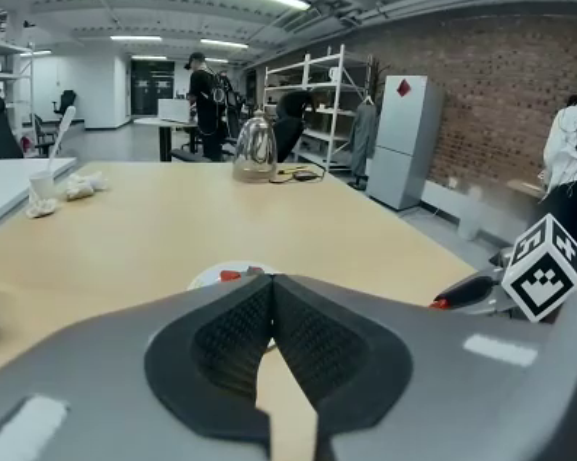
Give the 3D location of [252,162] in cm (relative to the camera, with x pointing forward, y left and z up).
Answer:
(66.9, 11.6, 21.6)

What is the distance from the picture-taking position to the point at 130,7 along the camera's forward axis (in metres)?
1.827

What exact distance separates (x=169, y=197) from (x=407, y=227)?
63.3cm

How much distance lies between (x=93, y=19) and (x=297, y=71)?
14.634ft

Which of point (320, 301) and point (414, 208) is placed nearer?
point (320, 301)

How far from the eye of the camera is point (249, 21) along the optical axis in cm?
280.9

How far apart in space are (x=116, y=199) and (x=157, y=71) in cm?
530.5

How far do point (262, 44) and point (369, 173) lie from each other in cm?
402.3

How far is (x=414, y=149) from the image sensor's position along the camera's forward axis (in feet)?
6.801

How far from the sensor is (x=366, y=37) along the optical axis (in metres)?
2.483

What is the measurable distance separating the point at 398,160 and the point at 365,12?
7.506 ft

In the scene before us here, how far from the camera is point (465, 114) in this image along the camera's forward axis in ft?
6.268

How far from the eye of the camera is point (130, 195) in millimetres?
495

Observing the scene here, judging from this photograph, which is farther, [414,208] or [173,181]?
[414,208]

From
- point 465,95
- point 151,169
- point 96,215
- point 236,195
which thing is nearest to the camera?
point 96,215

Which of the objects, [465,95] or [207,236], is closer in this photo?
[207,236]

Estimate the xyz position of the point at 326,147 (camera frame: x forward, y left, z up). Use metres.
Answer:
(3.763, -0.712, 1.477)

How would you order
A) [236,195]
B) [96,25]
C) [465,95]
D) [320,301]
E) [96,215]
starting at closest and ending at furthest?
[320,301], [96,215], [236,195], [465,95], [96,25]

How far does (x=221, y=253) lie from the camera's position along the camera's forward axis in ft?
1.257

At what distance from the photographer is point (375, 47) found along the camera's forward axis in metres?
2.449

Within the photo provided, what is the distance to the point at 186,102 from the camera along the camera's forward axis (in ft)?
6.060

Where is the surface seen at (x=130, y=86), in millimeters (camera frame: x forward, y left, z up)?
(3704, 3851, 3276)

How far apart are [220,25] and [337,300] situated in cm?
538.5
